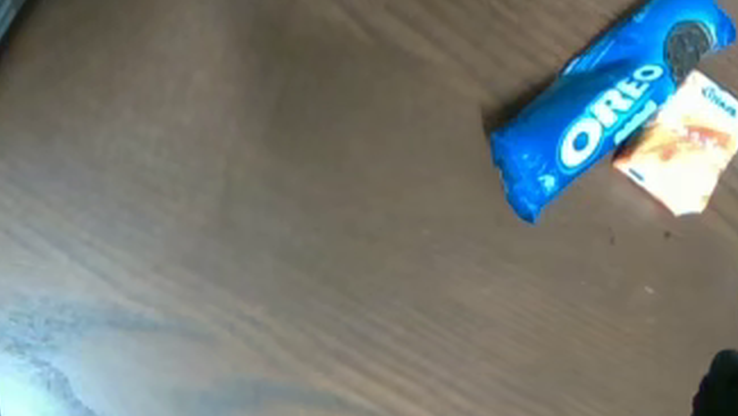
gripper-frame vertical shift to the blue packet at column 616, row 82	down 8.6 cm
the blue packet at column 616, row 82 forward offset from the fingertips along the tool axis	31.1 cm
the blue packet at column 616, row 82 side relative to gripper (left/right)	right
